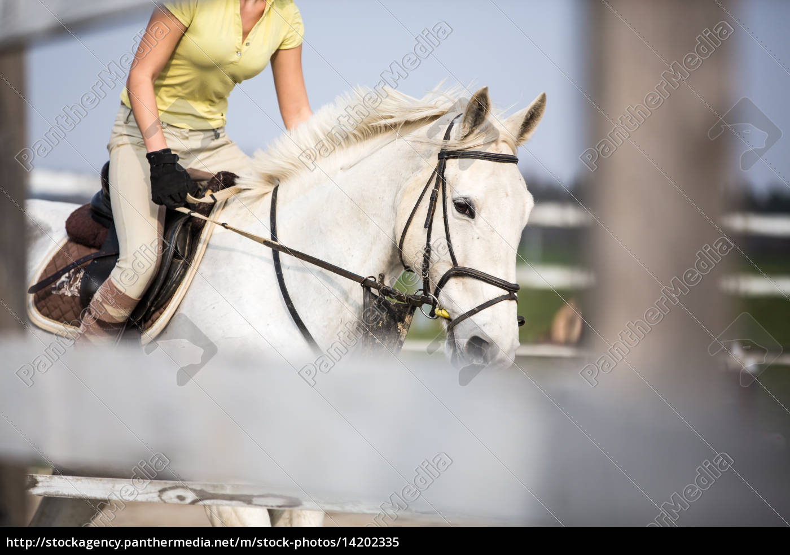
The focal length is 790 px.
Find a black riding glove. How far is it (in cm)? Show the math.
Pixel: (168, 179)
Edge pixels: (158, 150), (178, 206)
Apparent size = sqrt((178 - 158)^2 + (206 - 150)^2) = 59 px
Real size ≈ 14.3 cm
Depth = focal length * real size / apparent size = 790 * 14.3 / 59 = 191.5 cm
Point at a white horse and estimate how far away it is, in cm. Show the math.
Pixel: (356, 235)
Edge pixels: (48, 499), (542, 112)
Apparent size = sqrt((542 - 48)^2 + (499 - 112)^2) = 628 px
Real size ≈ 156.9 cm
Depth = focal length * real size / apparent size = 790 * 156.9 / 628 = 197.4 cm
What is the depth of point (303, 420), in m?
1.367
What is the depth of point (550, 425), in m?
1.128
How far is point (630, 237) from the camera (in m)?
0.948
